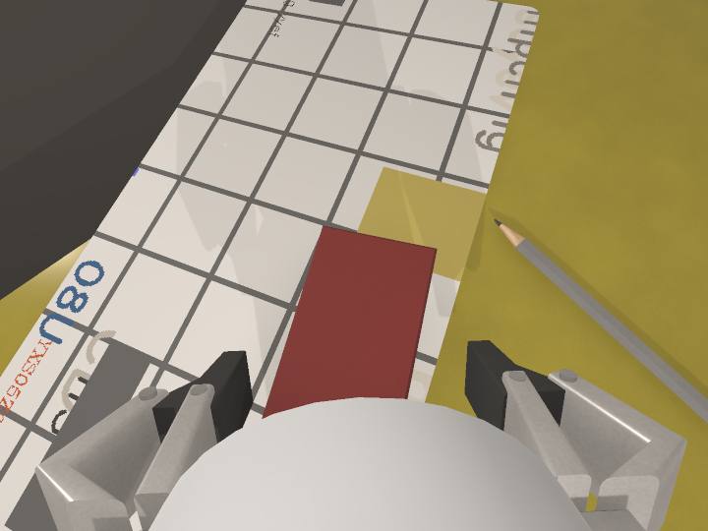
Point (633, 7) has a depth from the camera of 0.21 m.
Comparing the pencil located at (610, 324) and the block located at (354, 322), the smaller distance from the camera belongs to the block.
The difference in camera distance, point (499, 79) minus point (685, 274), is 0.05 m.
